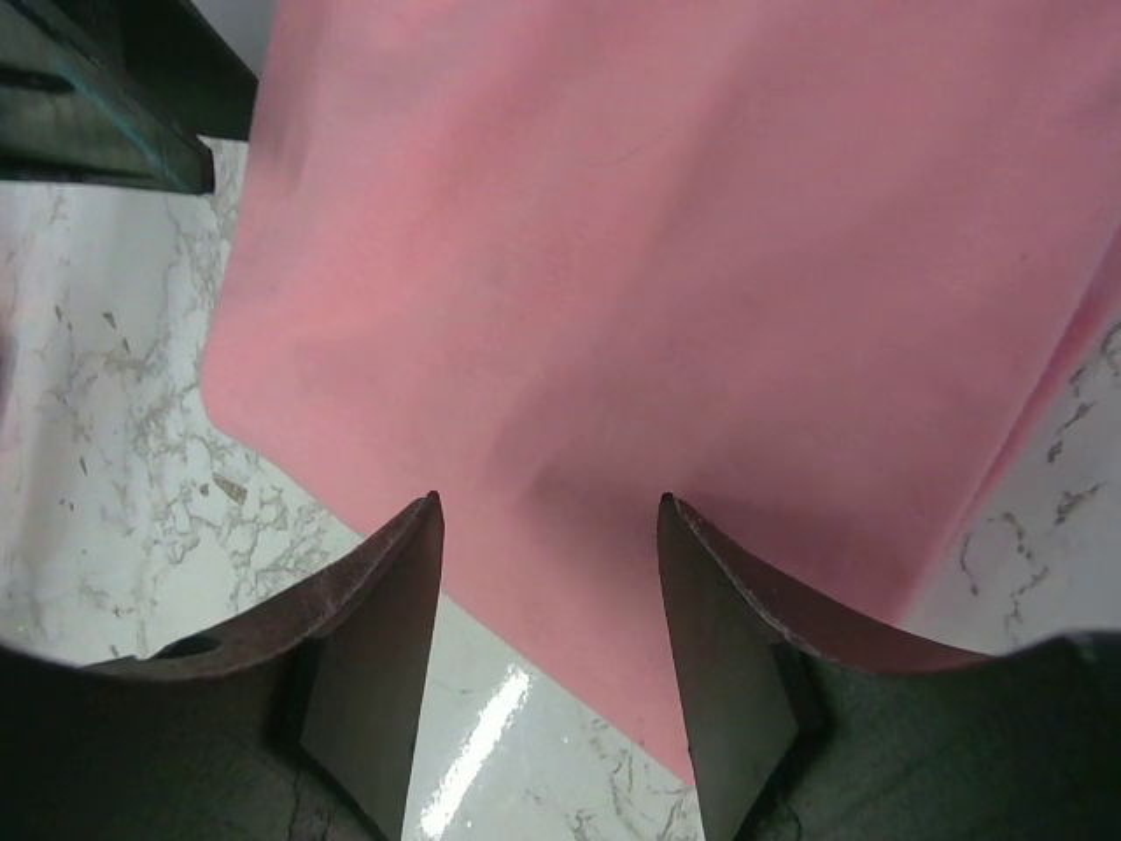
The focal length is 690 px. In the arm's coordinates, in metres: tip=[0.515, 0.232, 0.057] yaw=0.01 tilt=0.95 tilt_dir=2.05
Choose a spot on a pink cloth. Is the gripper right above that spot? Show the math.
Pink cloth: at (773, 261)
Spot straight below the gripper: (586, 506)
Error right in the picture ~ 0.044 m
Error up in the picture ~ 0.053 m
Picture right, in the arm's axes = (cos(yaw), sin(yaw)) = (cos(0.01), sin(0.01)) = (1.000, 0.010)
Picture up, in the arm's axes = (-sin(yaw), cos(yaw)) = (-0.010, 1.000)
Move = error right * picture right + error up * picture up = 0.044 * (1.000, 0.010) + 0.053 * (-0.010, 1.000) = (0.043, 0.053) m
Goal = tip + move = (0.515, 0.232) + (0.043, 0.053) = (0.558, 0.285) m
Distance to move = sqrt(0.043**2 + 0.053**2) = 0.068 m
Lined up (within 0.02 m)? 0.068 >= 0.02, so no
